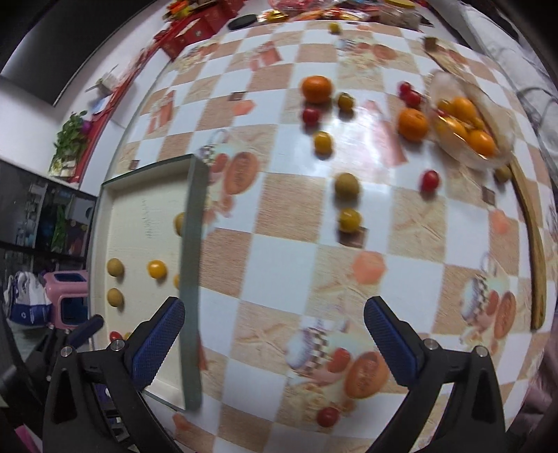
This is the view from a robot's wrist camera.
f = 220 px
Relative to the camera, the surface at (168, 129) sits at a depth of 28.5 cm.
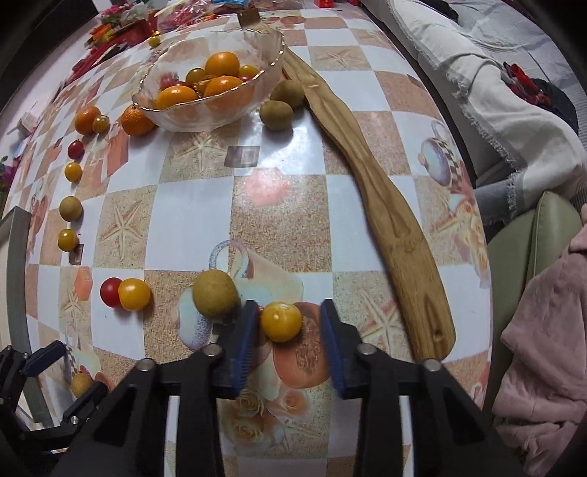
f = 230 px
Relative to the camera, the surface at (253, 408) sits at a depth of 11.3 cm.
